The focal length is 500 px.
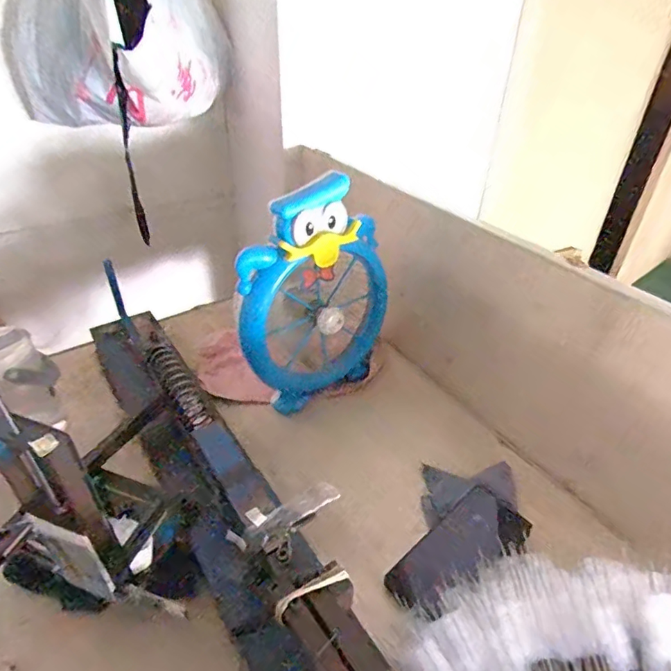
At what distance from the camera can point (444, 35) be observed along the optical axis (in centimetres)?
116.0

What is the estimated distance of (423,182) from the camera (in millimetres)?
1404

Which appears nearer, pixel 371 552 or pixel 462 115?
pixel 371 552

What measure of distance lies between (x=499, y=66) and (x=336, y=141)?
610mm

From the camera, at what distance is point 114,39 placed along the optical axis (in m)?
0.658

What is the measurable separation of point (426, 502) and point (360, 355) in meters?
0.242

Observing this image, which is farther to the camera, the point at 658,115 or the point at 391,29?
the point at 658,115

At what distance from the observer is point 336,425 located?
74.0cm

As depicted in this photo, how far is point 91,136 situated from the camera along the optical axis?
3.297 ft

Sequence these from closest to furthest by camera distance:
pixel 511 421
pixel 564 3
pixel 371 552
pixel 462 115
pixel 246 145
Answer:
pixel 371 552, pixel 511 421, pixel 246 145, pixel 462 115, pixel 564 3

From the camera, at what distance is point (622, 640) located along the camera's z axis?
1.136 ft

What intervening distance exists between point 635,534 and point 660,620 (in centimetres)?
20.5

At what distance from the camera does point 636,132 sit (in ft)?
6.364

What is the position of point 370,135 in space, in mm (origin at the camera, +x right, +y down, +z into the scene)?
(82, -468, 1164)

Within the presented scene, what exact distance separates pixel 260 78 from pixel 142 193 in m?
0.369

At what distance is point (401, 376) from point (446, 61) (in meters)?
0.881

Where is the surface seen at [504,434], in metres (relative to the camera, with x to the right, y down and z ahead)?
(0.226, 0.132, 0.665)

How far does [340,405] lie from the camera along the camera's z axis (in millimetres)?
749

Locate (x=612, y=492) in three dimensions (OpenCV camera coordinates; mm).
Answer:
(306, 173, 550)

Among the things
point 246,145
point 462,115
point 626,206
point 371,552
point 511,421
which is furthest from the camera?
point 626,206

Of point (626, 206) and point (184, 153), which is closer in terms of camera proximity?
point (184, 153)

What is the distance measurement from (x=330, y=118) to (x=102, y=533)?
2.867ft

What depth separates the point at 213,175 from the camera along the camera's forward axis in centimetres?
121.9
